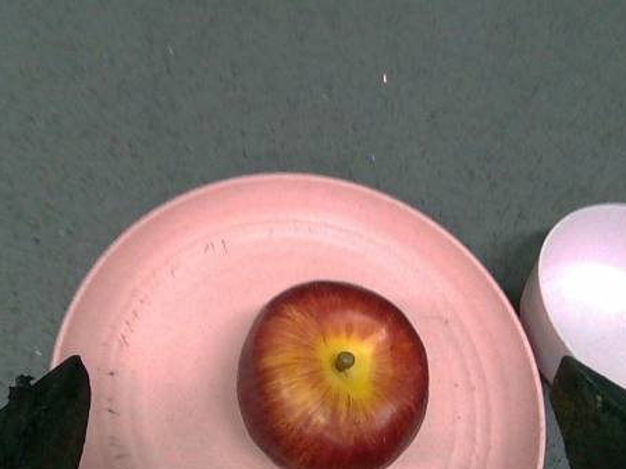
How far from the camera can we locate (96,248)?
30.0 centimetres

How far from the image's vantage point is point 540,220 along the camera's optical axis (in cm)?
36.5

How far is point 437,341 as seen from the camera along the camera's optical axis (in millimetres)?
289

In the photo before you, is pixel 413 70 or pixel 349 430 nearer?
pixel 349 430

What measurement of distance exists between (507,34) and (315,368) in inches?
14.96

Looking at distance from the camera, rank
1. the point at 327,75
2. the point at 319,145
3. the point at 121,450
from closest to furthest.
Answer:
1. the point at 121,450
2. the point at 319,145
3. the point at 327,75

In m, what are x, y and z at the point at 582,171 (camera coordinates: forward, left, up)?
(0.397, -0.182, 0.042)

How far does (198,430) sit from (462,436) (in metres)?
0.12

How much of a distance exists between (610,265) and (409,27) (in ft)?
0.79

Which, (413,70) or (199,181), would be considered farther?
(413,70)

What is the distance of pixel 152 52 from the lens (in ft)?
1.31

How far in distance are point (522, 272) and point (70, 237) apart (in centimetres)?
26.3

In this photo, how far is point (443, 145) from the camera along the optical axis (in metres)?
0.39

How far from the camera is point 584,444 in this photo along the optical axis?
9.2cm

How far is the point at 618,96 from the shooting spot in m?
0.45

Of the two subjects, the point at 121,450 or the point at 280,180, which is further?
the point at 280,180

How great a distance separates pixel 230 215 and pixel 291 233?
0.04m

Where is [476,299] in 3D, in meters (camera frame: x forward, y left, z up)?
(0.293, -0.084, -0.034)

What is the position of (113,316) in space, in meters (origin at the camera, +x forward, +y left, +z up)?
(0.262, 0.098, -0.040)

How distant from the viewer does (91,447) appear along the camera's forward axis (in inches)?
8.93

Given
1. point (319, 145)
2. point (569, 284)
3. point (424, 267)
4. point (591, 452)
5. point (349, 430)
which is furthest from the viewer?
point (319, 145)

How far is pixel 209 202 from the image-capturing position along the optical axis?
296 mm

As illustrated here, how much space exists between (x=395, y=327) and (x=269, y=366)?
0.168ft
